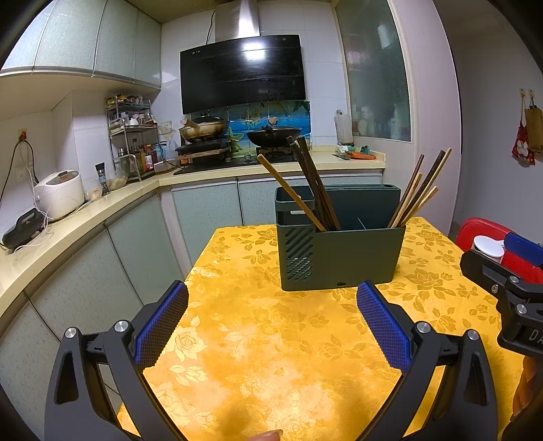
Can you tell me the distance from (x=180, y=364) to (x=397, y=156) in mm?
1053

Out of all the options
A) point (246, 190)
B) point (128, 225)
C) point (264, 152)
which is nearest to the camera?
point (128, 225)

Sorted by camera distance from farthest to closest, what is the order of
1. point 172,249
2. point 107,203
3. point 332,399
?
point 172,249, point 107,203, point 332,399

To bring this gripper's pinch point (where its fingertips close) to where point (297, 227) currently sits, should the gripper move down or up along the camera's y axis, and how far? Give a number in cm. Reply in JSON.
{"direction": "up", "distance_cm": 3.2}

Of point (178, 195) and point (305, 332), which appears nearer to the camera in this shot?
point (305, 332)

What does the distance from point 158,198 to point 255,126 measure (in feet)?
2.77

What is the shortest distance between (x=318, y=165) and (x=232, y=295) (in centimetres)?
79.4

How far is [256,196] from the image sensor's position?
3.367ft

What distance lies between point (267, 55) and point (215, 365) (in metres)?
1.55

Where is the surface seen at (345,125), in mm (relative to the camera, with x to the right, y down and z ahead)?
(519, -695, 1262)

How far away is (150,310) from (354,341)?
0.26 metres

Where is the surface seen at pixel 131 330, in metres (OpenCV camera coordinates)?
(-0.056, 0.042, 0.062)

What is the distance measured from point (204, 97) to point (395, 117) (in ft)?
3.86

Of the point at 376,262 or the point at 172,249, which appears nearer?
the point at 376,262

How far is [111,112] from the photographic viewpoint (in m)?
0.89

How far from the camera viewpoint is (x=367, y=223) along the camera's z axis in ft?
1.08

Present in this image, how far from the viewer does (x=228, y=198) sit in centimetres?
103.3

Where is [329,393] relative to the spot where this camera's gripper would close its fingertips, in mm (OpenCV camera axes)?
(67, 157, 45)

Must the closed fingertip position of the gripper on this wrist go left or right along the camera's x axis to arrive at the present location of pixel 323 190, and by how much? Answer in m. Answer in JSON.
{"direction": "right", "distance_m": 0.070}

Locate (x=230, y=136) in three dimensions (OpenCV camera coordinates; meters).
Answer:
(-0.295, -0.656, 1.419)

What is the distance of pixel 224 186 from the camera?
1005 millimetres

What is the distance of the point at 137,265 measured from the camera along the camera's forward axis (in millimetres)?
787

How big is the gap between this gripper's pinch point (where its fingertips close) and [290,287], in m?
0.23

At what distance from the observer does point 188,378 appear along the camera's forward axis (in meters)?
0.20

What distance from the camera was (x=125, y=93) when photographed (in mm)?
959

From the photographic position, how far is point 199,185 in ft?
3.30

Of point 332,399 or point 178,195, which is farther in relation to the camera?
point 178,195
